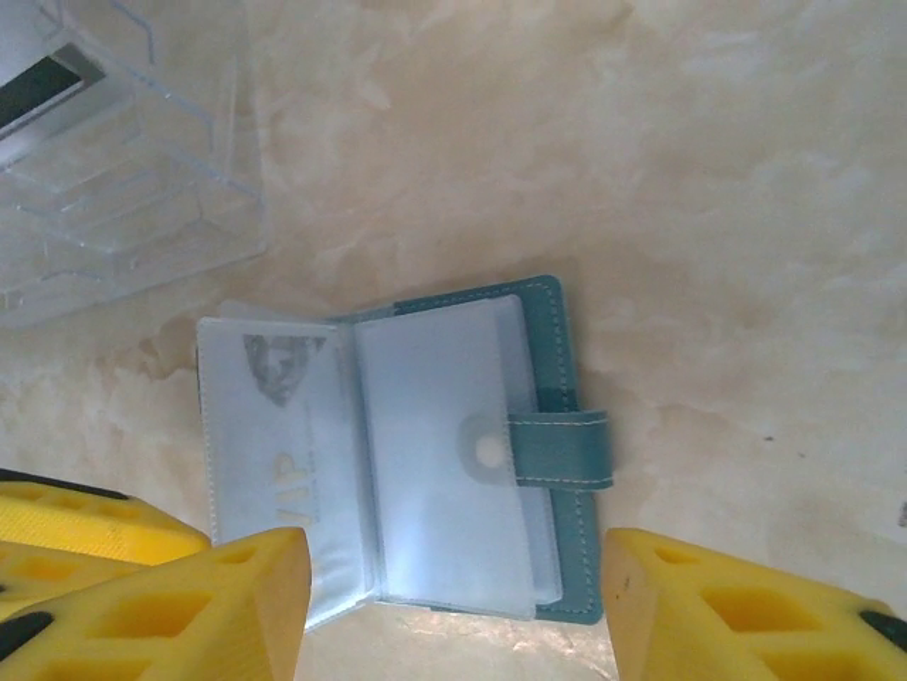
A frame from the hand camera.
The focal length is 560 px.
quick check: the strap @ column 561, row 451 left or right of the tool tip right
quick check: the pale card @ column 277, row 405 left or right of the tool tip left
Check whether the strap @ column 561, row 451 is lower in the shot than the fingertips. nope
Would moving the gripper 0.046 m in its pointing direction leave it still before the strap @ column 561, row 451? yep
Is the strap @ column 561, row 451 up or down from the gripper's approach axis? down
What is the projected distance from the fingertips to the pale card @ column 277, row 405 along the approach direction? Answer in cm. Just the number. 7.6
